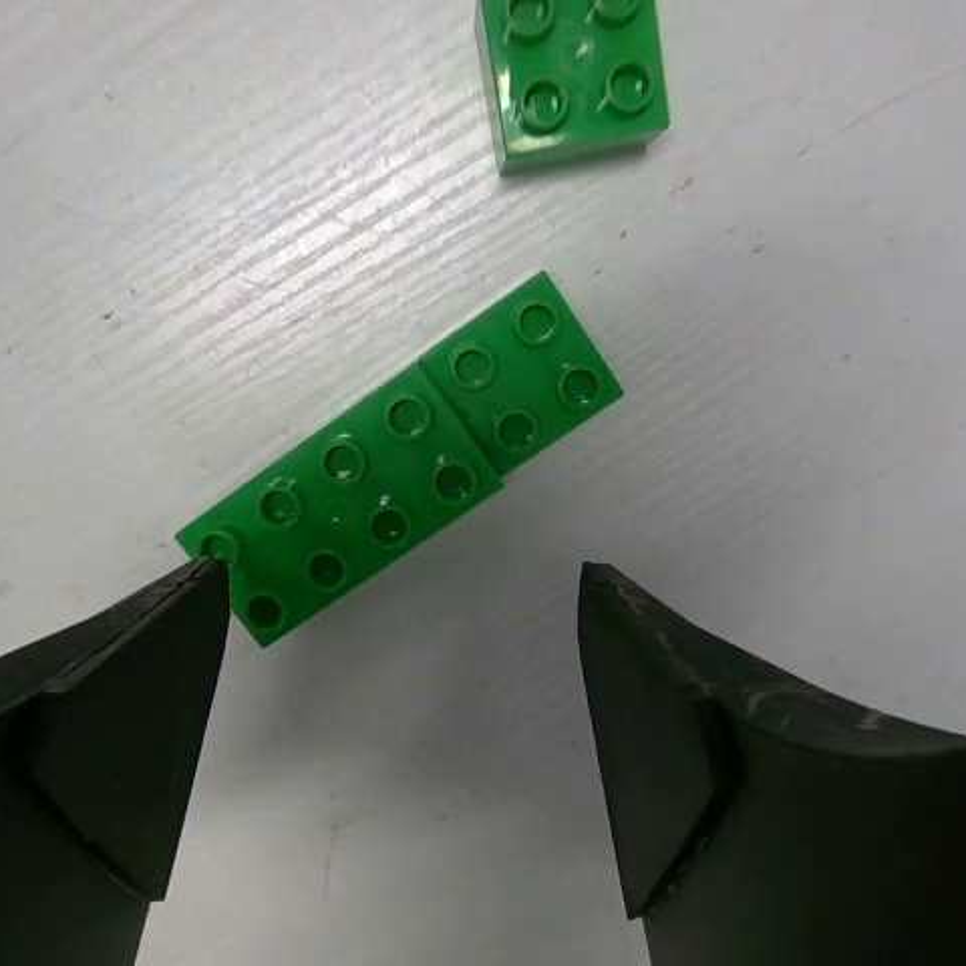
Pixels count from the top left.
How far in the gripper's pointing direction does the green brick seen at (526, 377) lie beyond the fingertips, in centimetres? ~4.0cm
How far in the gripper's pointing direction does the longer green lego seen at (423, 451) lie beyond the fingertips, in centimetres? ~2.6cm
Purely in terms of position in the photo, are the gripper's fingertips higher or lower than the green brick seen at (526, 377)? lower
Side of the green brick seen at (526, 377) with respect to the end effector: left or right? right
